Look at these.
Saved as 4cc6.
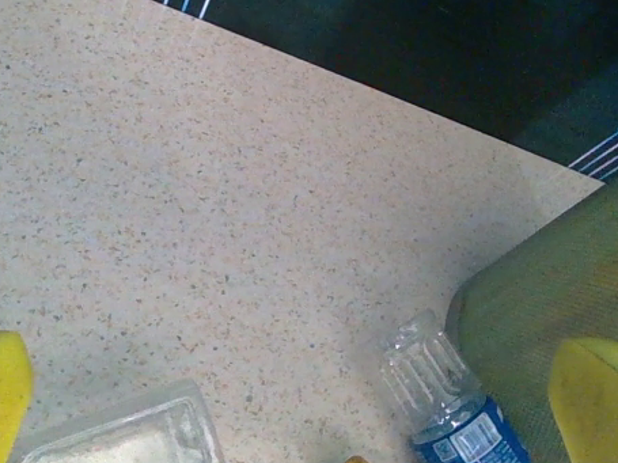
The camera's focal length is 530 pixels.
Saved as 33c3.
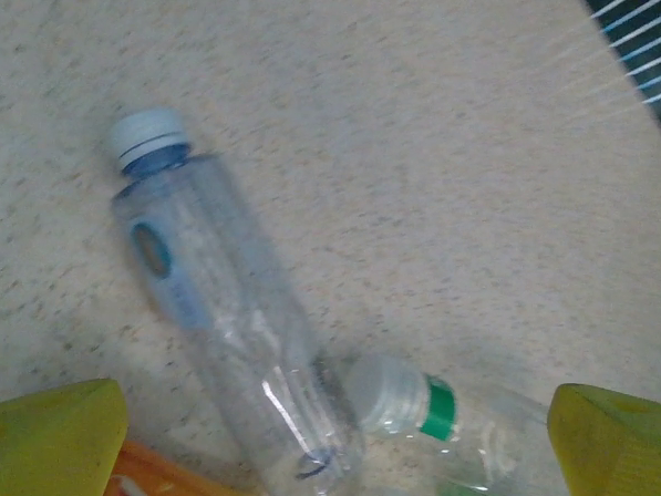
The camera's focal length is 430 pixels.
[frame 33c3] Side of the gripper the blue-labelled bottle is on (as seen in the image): left
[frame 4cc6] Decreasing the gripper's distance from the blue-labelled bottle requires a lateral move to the right.
